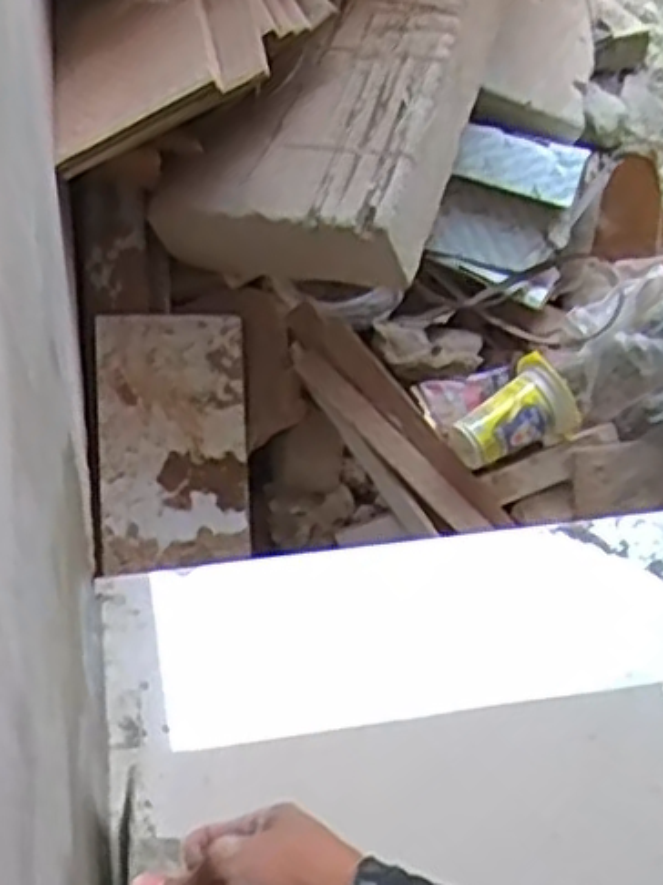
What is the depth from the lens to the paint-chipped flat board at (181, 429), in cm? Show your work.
Opposite edges: (163, 314), (173, 568)
Actual span across the line of sight ≈ 19.9 cm
Apparent span = sqrt((173 - 163)^2 + (568 - 314)^2) = 254 px
Focal length ≈ 1050 px
Depth = focal length * actual span / apparent span = 1050 * 19.9 / 254 = 82.3 cm
